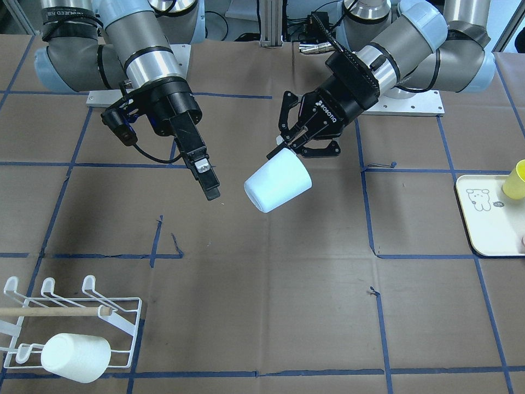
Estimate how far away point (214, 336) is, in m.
0.77
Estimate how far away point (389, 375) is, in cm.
74.4
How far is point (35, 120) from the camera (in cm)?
100.9
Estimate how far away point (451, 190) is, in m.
0.96
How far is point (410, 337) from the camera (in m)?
0.78
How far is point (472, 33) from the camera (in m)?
0.65
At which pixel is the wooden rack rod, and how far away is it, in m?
(97, 310), 0.609 m
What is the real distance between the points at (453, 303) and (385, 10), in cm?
69.3
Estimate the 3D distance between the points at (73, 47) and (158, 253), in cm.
43.5
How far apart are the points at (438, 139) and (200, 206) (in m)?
0.66
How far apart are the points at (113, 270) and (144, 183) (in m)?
0.23
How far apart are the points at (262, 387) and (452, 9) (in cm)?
76.5
